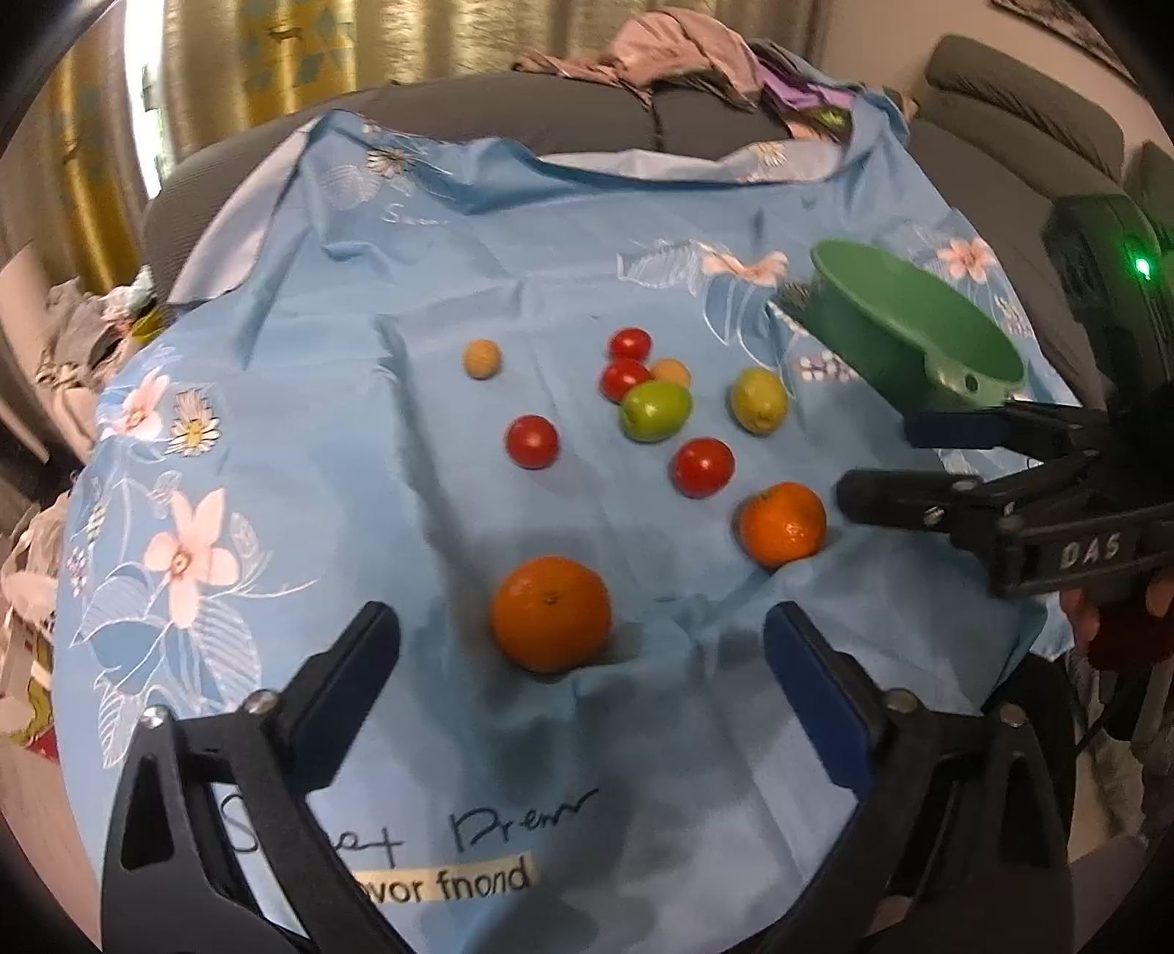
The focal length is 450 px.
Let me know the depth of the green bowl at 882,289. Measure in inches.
13.3

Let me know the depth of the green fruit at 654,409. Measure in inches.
9.3

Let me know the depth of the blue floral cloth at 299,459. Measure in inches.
8.9

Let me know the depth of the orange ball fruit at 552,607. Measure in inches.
6.0

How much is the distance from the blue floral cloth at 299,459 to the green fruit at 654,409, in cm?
20.8

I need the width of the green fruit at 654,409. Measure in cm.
4.0

